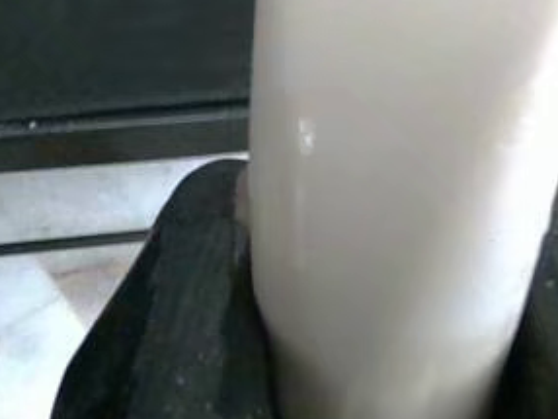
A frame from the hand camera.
Operator: How far does the surface at x=482, y=365 lie from the point of view of this shot? Measure in centimeters. Tell me briefly.
Robot: 6.4cm.
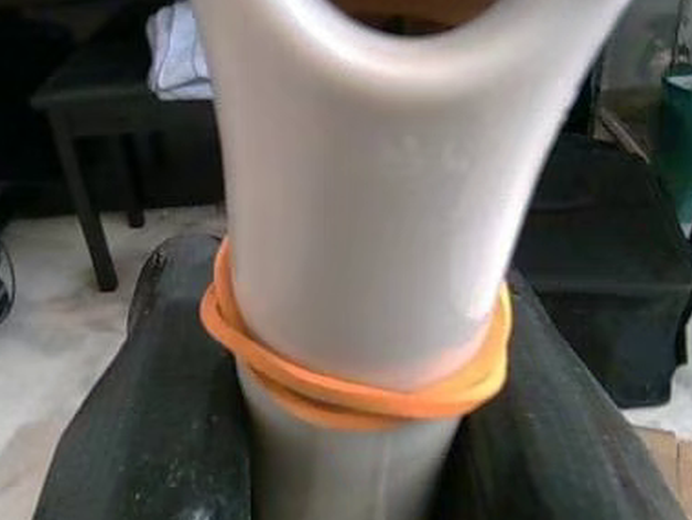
Operator: How far does the surface at x=365, y=498 lie from the point of view of this shot? Measure in centimeters. Tell me briefly.
Robot: 6.9cm.
